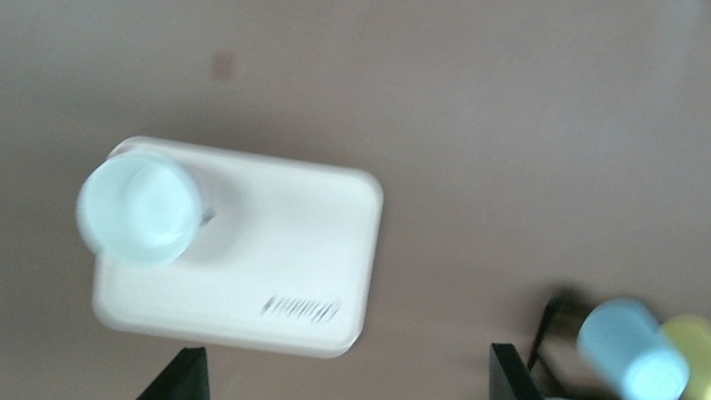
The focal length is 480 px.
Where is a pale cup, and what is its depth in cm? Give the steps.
Position in the image: (142, 208)
Edge pixels: (97, 168), (181, 253)
Size in the image = √((181 − 97)² + (253 − 168)²) = 120 px
Actual size ≈ 12.0 cm
Depth = focal length × actual size / size in the image = 480 × 12.0 / 120 = 48.0 cm
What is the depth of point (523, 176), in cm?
56.0
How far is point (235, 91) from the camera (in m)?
0.534
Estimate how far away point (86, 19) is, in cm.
51.7
